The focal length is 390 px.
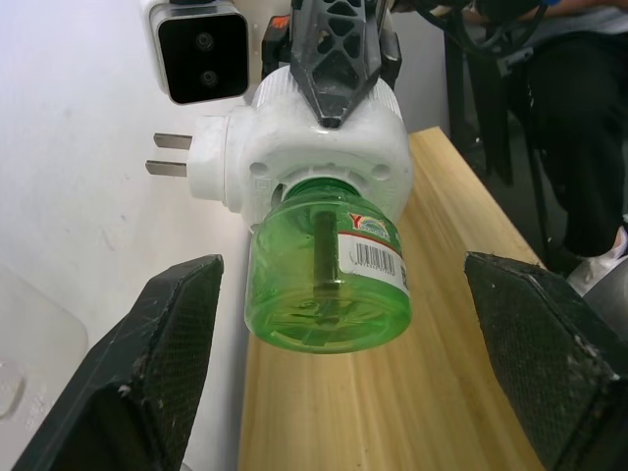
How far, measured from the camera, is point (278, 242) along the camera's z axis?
10.3cm

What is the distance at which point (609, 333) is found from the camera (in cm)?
6.3

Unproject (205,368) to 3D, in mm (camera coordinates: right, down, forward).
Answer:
(-25, 32, 89)

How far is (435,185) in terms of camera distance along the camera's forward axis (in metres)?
0.501

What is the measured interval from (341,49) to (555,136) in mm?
927

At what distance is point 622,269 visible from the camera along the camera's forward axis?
0.324 m

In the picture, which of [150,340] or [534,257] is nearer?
[150,340]

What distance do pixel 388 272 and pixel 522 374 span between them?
1.43 inches

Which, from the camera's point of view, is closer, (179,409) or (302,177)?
(179,409)

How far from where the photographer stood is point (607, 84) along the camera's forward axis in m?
0.823

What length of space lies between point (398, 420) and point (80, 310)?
0.774ft

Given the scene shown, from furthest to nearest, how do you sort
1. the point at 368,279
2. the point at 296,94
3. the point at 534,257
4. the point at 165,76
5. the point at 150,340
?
the point at 534,257 > the point at 165,76 > the point at 296,94 > the point at 368,279 > the point at 150,340

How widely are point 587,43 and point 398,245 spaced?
1.014 metres

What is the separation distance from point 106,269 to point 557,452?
26.0 centimetres

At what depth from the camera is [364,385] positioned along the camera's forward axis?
0.325 metres

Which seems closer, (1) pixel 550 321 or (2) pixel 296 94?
(1) pixel 550 321

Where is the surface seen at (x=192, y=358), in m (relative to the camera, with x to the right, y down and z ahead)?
(-0.024, 0.026, 0.078)

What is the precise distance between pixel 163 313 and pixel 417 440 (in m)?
0.274

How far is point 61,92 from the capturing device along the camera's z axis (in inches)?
9.96

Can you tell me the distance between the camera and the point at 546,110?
853mm

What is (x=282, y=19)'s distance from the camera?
173mm

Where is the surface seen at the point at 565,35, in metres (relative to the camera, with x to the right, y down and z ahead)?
(0.559, -0.430, 0.842)

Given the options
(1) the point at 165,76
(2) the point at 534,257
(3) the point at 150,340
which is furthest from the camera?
(2) the point at 534,257
